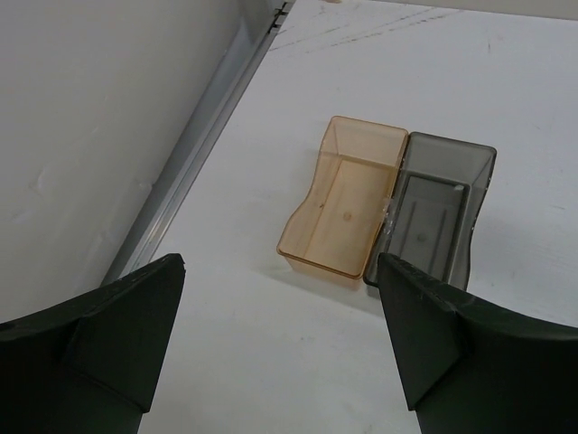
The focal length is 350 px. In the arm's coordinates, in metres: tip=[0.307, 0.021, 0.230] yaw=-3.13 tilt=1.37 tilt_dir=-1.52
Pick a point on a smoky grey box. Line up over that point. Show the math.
Smoky grey box: pixel (433, 221)
Spot straight below the gripper: (322, 340)
Gap right in the picture ≈ 0.122 m
Gap up in the picture ≈ 0.116 m
Picture right, in the arm's axes = (cos(yaw), sin(yaw)) = (cos(-3.13), sin(-3.13)) = (-1.000, -0.012)
Picture up, in the arm's axes = (-sin(yaw), cos(yaw)) = (0.012, -1.000)
Move = gap right · picture right + gap up · picture up = 0.122 · (-1.000, -0.012) + 0.116 · (0.012, -1.000) = (-0.121, -0.117) m
New position = tip + move = (0.307, 0.021) + (-0.121, -0.117) = (0.186, -0.096) m
Length of the move = √((-0.121)² + (-0.117)²) = 0.168 m
Lined up before moving (within 0.02 m)? 0.168 ≥ 0.02, so no
